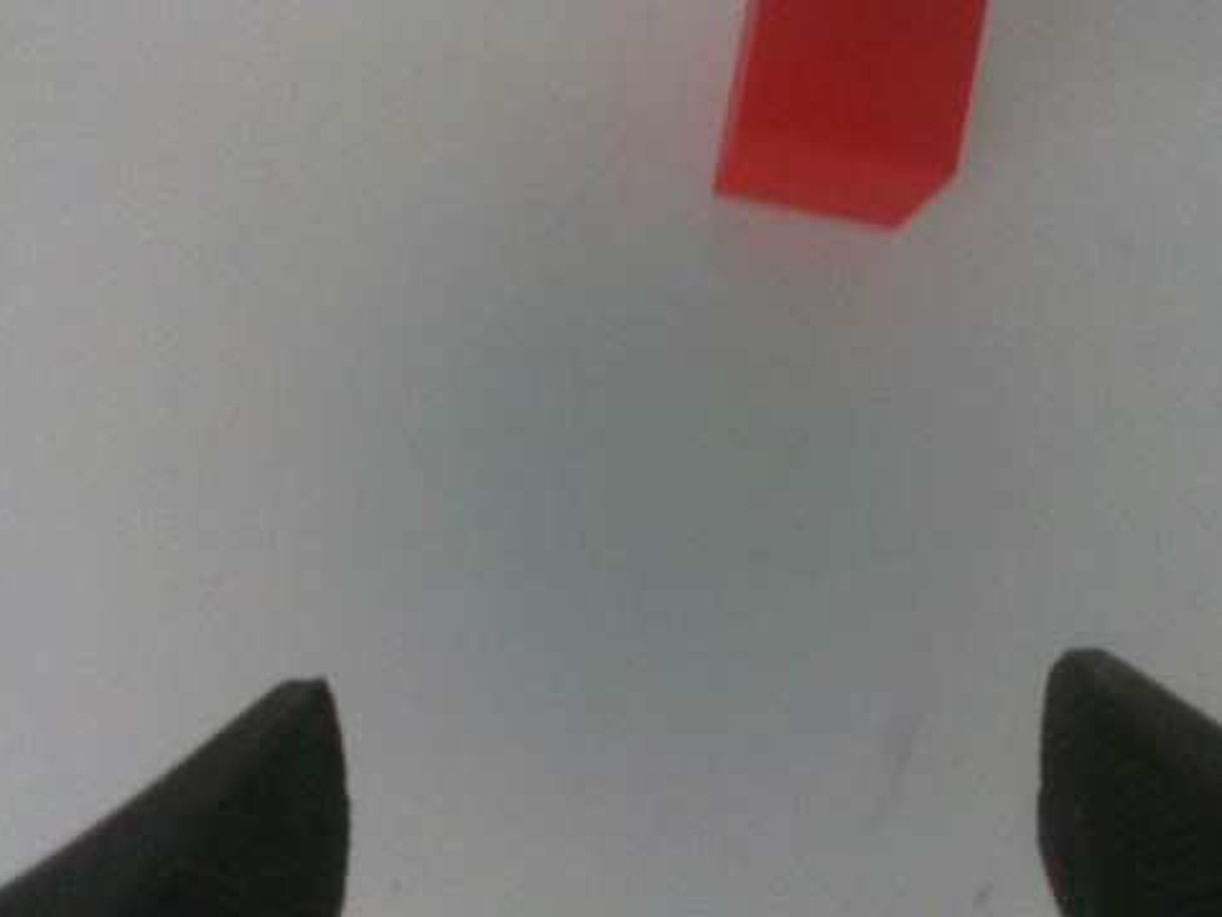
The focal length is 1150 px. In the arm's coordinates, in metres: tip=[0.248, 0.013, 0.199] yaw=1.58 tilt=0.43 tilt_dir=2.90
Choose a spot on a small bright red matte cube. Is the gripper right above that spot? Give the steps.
Small bright red matte cube: at (849, 108)
Where the gripper would land: (612, 616)
Gap right in the image ≈ 0.052 m
Gap up in the image ≈ 0.113 m
Image right, in the arm's axes = (cos(yaw), sin(yaw)) = (cos(1.58), sin(1.58)) = (-0.009, 1.000)
Image up, in the arm's axes = (-sin(yaw), cos(yaw)) = (-1.000, -0.009)
Move = gap right * image right + gap up * image up = 0.052 * (-0.009, 1.000) + 0.113 * (-1.000, -0.009) = (-0.113, 0.051) m
Target = tip + move = (0.248, 0.013) + (-0.113, 0.051) = (0.135, 0.064) m
Length of the move = sqrt((-0.113)^2 + 0.051^2) = 0.124 m
Lined up (within 0.02 m)? 0.124 >= 0.02, so no
